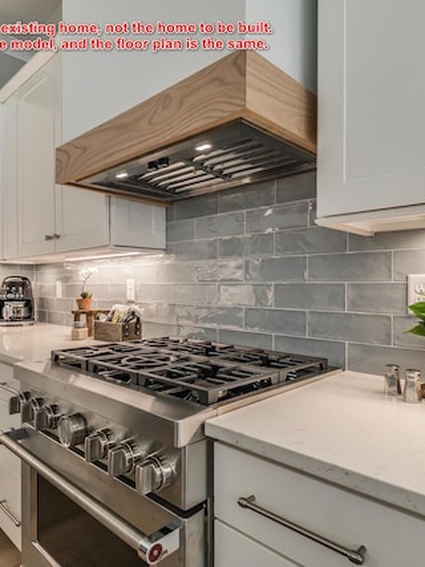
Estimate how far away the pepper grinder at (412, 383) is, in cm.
96.4
